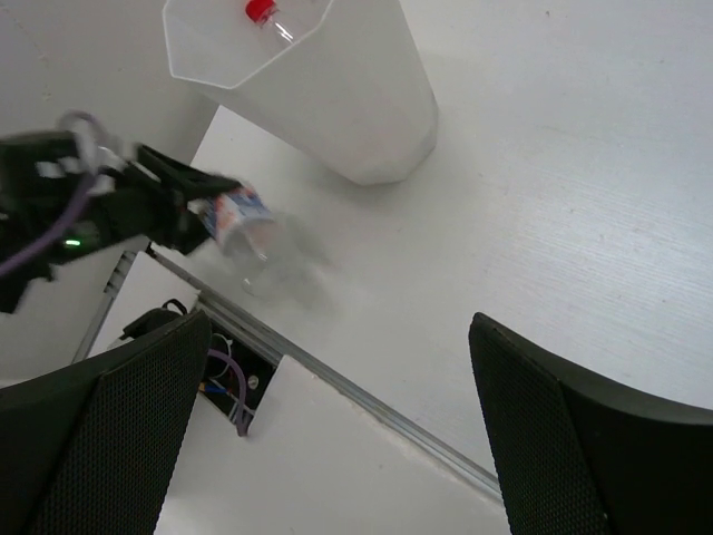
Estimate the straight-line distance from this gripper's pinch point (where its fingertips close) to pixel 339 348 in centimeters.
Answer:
43.7

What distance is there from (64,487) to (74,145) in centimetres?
40.7

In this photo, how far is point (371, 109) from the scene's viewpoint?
439 mm

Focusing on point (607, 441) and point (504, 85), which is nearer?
point (607, 441)

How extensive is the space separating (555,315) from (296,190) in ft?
1.334

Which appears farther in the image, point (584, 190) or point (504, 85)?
point (504, 85)

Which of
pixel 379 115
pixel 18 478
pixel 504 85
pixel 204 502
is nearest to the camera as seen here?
pixel 18 478

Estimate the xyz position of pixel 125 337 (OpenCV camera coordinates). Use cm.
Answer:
(-29.0, 7.9, 54.2)

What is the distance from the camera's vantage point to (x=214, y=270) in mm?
717

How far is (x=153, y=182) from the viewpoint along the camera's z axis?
47.8 centimetres

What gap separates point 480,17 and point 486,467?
570 mm

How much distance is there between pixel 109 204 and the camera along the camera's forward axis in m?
0.434

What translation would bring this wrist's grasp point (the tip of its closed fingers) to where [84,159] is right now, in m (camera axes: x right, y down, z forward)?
(-0.250, -0.124, 0.257)

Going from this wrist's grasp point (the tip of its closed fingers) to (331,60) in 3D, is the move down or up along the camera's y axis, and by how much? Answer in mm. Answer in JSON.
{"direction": "up", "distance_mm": 194}

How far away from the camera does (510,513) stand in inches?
4.40

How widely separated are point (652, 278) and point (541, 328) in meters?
0.116

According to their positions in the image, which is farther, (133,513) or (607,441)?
(133,513)

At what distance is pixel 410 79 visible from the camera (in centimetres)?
46.3

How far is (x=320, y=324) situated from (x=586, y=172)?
1.233ft

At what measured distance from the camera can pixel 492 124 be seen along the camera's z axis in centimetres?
54.6

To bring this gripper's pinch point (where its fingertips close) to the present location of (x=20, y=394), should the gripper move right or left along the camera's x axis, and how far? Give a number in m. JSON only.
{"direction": "left", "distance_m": 0.056}

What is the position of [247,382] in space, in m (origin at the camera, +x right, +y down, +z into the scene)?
(-0.157, 0.156, 0.627)

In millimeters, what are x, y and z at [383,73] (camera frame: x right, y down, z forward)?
(26, -194, 418)

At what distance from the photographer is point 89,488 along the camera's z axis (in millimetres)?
85

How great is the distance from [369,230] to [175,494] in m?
0.490

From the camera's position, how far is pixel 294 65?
1.143 feet

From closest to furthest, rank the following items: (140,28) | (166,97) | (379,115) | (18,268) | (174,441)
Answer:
1. (174,441)
2. (18,268)
3. (379,115)
4. (140,28)
5. (166,97)
